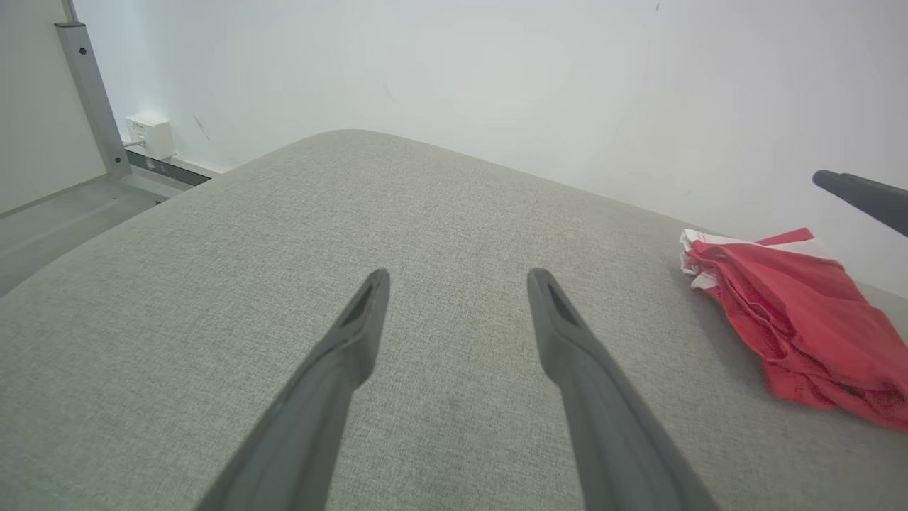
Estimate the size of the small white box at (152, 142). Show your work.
True span ≈ 10.3 cm
Opposite edges: (145, 114), (156, 158)
Span in pixels = √((156 − 145)² + (158 − 114)²) = 45 px
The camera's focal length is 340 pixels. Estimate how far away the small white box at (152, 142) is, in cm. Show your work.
Distance = focal length × true span / span in pixels = 340 × 10.3 / 45 = 77.8 cm
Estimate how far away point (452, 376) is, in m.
0.20
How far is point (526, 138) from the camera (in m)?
0.63
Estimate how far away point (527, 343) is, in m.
0.23
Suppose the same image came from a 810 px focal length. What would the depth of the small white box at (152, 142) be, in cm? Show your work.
Distance = focal length × true span / span in pixels = 810 × 10.3 / 45 = 185.4 cm
